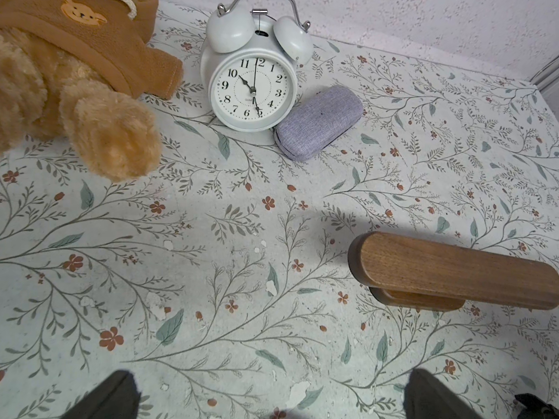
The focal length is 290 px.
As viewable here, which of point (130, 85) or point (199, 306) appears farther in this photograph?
point (130, 85)

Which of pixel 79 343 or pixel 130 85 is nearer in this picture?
pixel 79 343

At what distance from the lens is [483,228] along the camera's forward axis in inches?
16.90

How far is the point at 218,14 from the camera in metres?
0.276

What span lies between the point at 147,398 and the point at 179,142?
0.246 meters

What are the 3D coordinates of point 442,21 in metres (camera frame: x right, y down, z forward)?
(0.313, -0.338, 0.574)

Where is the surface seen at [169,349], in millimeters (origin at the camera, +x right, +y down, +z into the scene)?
(-99, 117, 254)

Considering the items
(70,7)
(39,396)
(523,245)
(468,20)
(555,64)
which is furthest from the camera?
(555,64)

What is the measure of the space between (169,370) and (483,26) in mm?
778

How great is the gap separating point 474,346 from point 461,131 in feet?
1.122

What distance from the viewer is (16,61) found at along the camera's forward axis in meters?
0.228

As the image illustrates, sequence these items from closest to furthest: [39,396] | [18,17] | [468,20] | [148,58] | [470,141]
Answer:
[39,396]
[18,17]
[148,58]
[470,141]
[468,20]

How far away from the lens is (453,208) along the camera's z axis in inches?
16.88

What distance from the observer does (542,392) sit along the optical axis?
34.2cm

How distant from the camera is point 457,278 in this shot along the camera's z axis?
0.901 ft

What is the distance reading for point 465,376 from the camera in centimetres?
32.2

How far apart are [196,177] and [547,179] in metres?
0.617

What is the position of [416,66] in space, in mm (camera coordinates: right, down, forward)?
(261, -254, 563)

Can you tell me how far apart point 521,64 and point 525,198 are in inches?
14.77

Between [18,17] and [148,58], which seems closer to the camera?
[18,17]

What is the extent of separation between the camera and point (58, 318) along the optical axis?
0.240 metres

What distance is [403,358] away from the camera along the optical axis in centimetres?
31.0

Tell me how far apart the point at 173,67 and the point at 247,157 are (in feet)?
0.428
